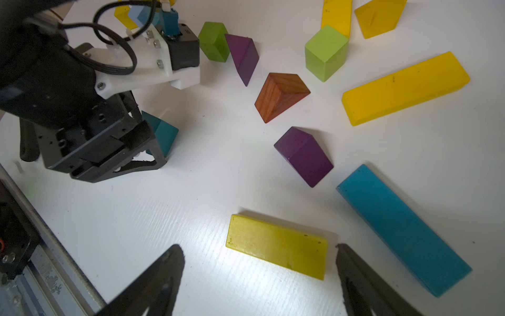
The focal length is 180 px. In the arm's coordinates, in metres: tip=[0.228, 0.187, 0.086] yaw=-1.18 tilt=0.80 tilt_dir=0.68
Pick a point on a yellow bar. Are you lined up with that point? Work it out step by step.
Yellow bar: at (277, 248)
Going straight down, the gripper lands at: (278, 239)
Offset right in the picture ≈ -0.001 m
Offset up in the picture ≈ -0.007 m
Picture right, in the arm's axes = (cos(yaw), sin(yaw)) = (cos(-1.18), sin(-1.18)) = (0.381, -0.925)
Picture up, in the arm's axes = (-sin(yaw), cos(yaw)) = (0.925, 0.381)
Move = offset right × picture right + offset up × picture up = -0.001 × (0.381, -0.925) + (-0.007) × (0.925, 0.381) = (-0.007, -0.002) m
New position = tip + move = (0.228, 0.187) + (-0.007, -0.002) = (0.221, 0.185) m
Length of the move = √((-0.007)² + (-0.002)²) = 0.007 m
Lined up (within 0.02 m)? 0.007 < 0.02, so yes
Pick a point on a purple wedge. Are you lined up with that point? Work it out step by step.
Purple wedge: at (303, 156)
Going straight down, the gripper lands at: (278, 239)
Offset right in the picture ≈ 0.027 m
Offset up in the picture ≈ 0.066 m
Picture right, in the arm's axes = (cos(yaw), sin(yaw)) = (cos(-1.18), sin(-1.18)) = (0.381, -0.925)
Picture up, in the arm's axes = (-sin(yaw), cos(yaw)) = (0.925, 0.381)
Move = offset right × picture right + offset up × picture up = 0.027 × (0.381, -0.925) + 0.066 × (0.925, 0.381) = (0.071, 0.000) m
New position = tip + move = (0.228, 0.187) + (0.071, 0.000) = (0.299, 0.187) m
Length of the move = √(0.071² + 0.000²) = 0.071 m
Lined up (within 0.02 m)? 0.071 ≥ 0.02, so no
